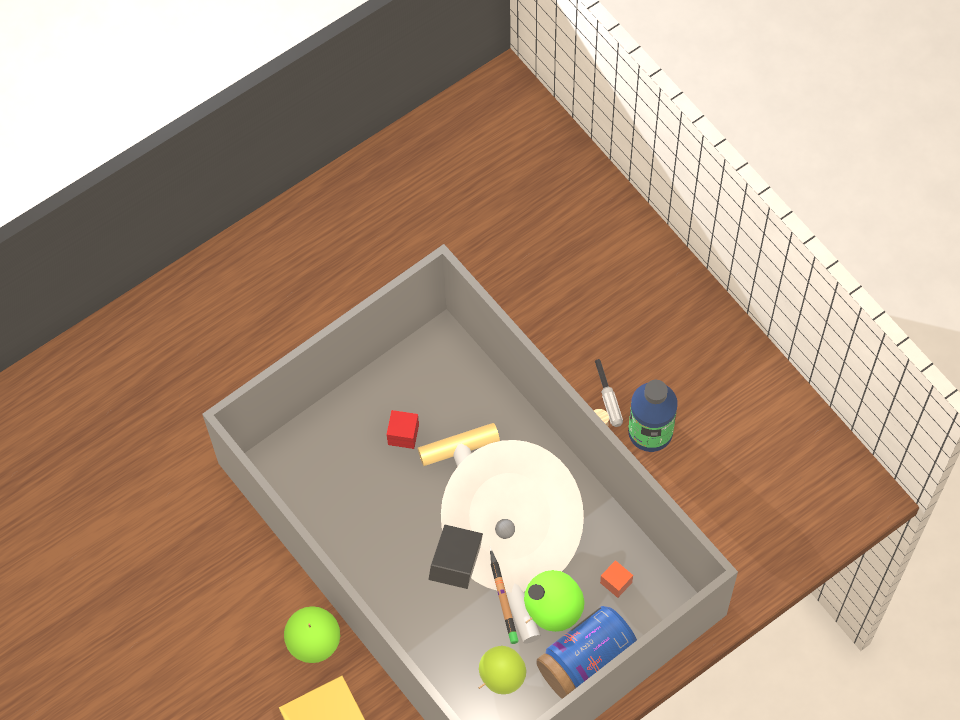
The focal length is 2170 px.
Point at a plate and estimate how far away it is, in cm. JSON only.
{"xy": [521, 499], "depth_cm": 289.8}
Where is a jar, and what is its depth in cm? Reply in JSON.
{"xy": [585, 650], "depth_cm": 278.1}
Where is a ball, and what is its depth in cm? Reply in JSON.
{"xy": [505, 528], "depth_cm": 285.9}
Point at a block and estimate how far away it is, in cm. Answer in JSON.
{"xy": [616, 579], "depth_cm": 286.9}
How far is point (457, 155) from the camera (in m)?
3.188
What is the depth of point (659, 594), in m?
2.890
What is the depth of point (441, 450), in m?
2.957
